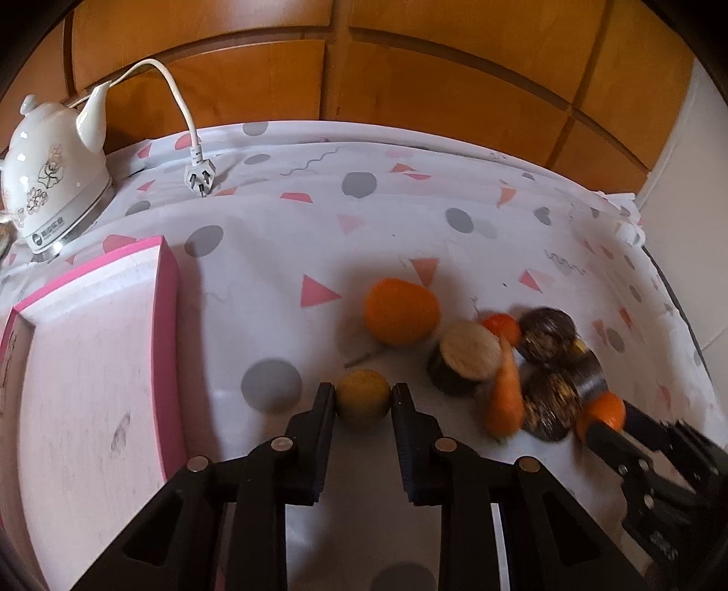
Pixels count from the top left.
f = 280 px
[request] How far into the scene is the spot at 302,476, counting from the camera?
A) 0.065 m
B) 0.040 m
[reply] A) 0.065 m
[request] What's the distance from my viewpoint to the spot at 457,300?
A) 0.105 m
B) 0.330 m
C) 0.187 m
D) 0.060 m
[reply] C) 0.187 m
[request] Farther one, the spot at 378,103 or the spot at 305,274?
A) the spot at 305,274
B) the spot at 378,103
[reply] B) the spot at 378,103
